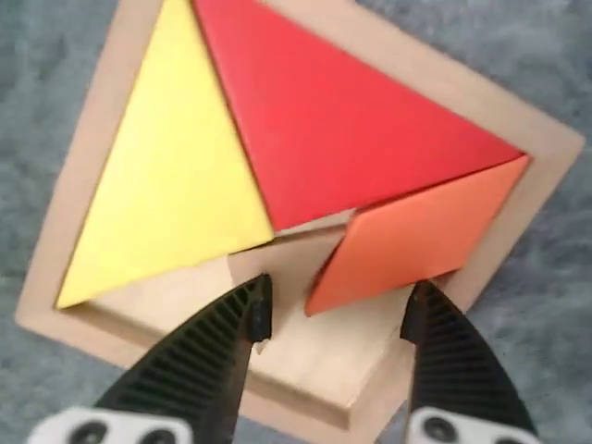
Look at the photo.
Point (76, 272) appears at a camera distance of 12.0 centimetres.
Along the optical axis, point (552, 326) is offset behind point (166, 52) by 3.4 centimetres.
The distance separating point (166, 52) and point (471, 373) is roughly 10.0 centimetres.
Comparing how far point (543, 240) and point (471, 373) are from the camera, the nearer is point (471, 373).
The depth of point (15, 121) is 11.1 centimetres.
